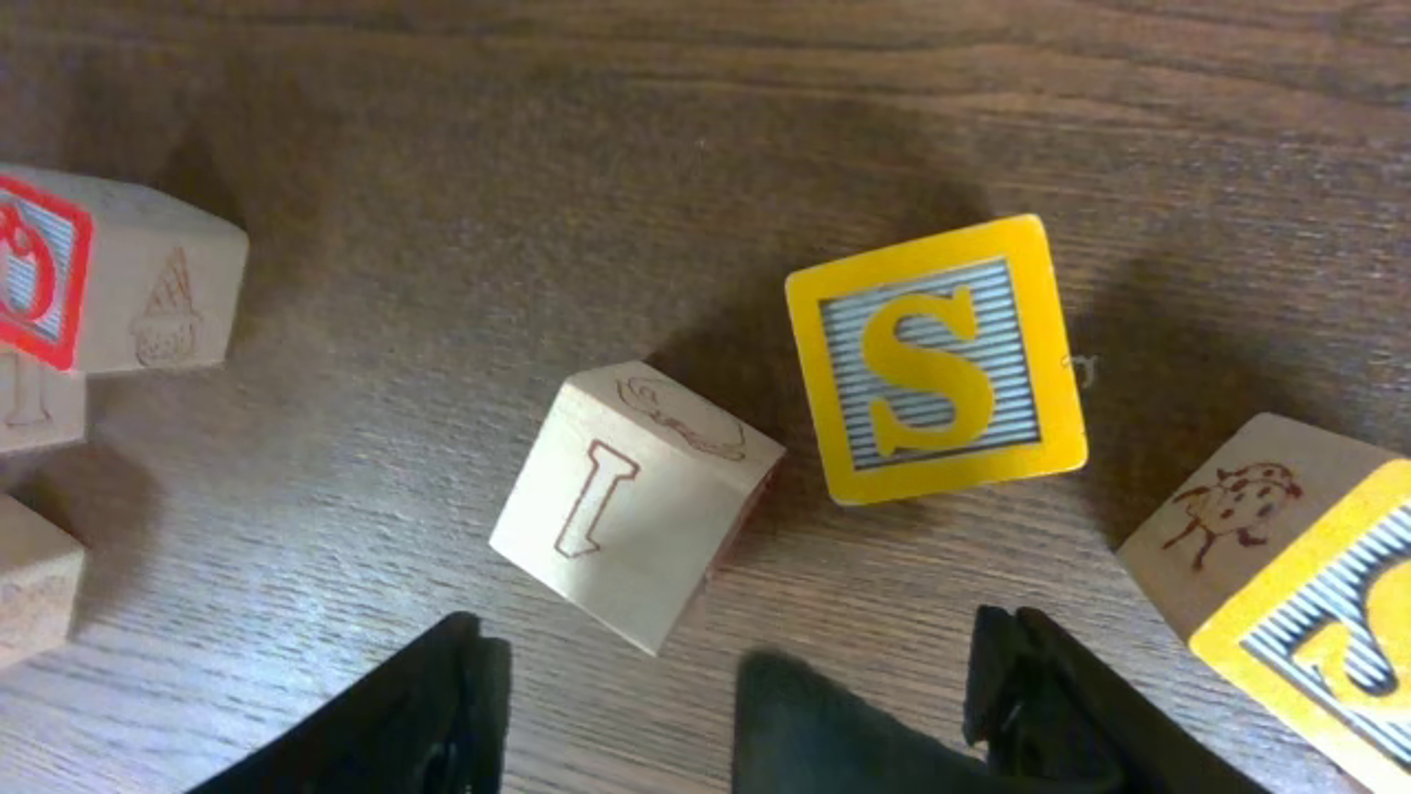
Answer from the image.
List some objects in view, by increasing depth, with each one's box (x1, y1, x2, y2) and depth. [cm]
- wooden letter block: [1120, 415, 1411, 792]; 8.0 cm
- wooden letter block: [787, 216, 1087, 505]; 8.6 cm
- wooden letter block: [489, 362, 783, 655]; 9.8 cm
- wooden letter block: [0, 163, 247, 373]; 12.6 cm

